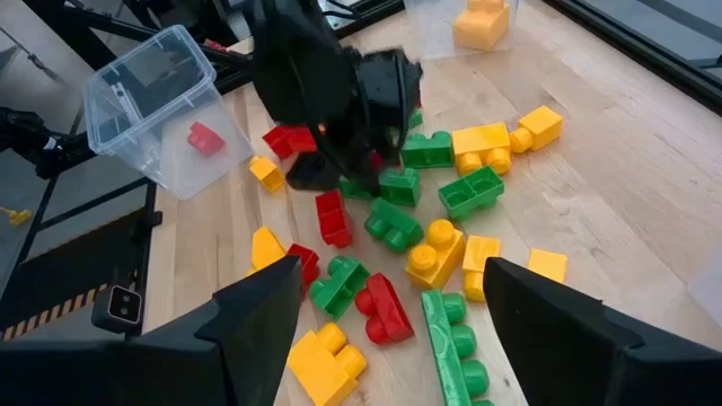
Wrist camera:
I'd like to know the width of the green block @ (472, 192). [mm] Roughly is fine. Answer: Roughly 38 mm.
Measure longest side of the green block @ (472, 192). [mm] Roughly is fine. Answer: About 65 mm.
the small yellow block @ (547, 263) or the green block @ (472, 192) nearer to camera Answer: That's the small yellow block.
